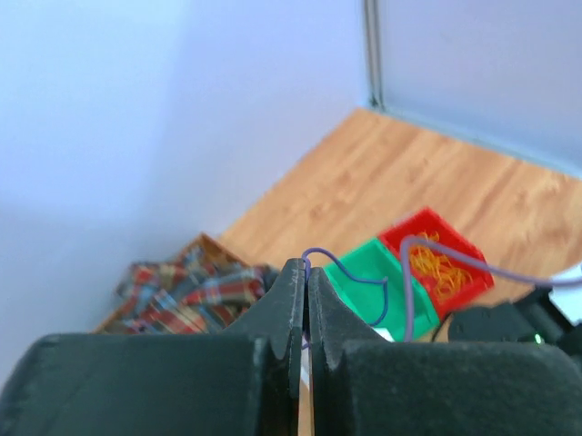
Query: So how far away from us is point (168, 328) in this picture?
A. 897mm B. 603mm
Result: B
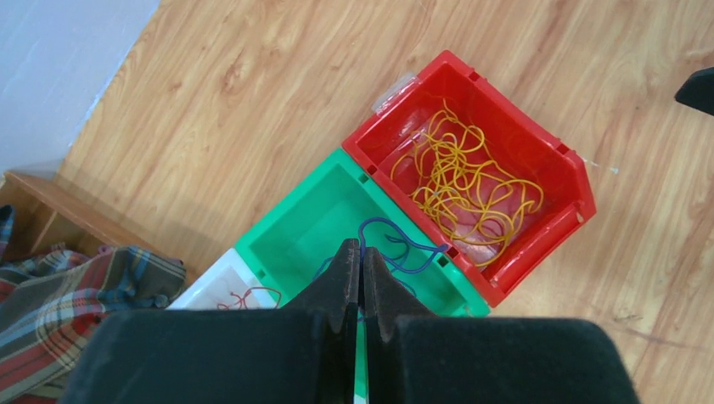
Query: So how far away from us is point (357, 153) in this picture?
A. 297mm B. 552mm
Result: A
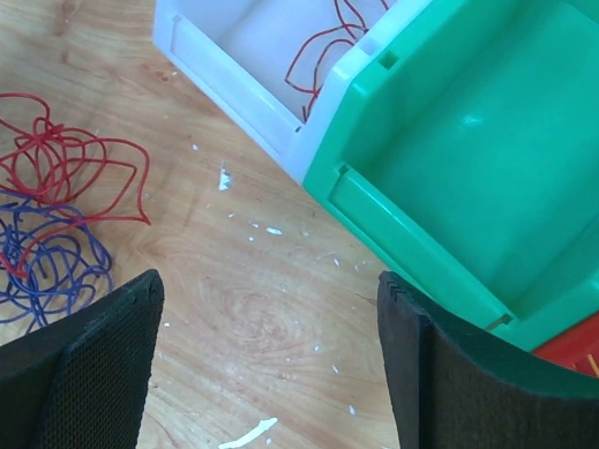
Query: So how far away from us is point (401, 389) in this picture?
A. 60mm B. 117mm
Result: B
